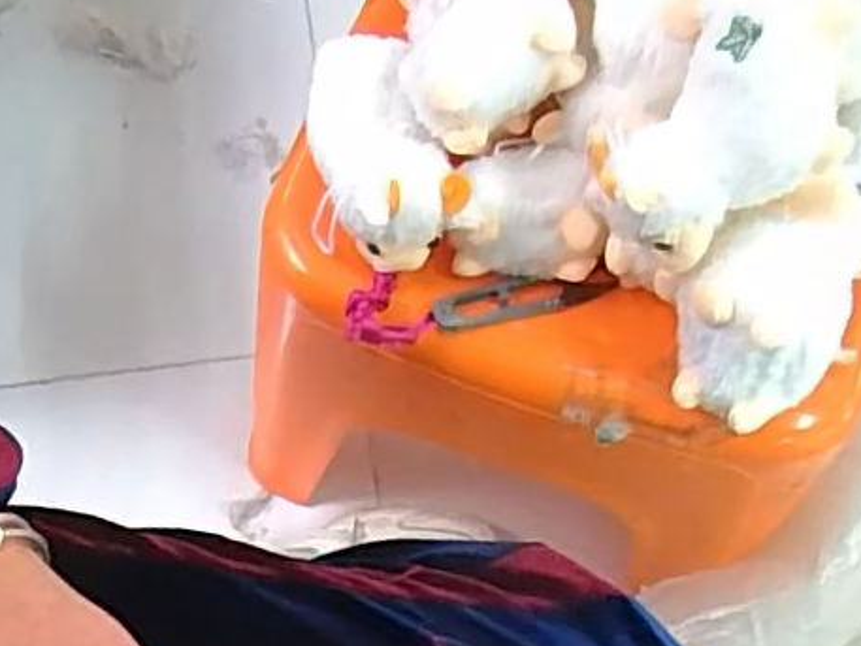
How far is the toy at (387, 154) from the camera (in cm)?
53.4
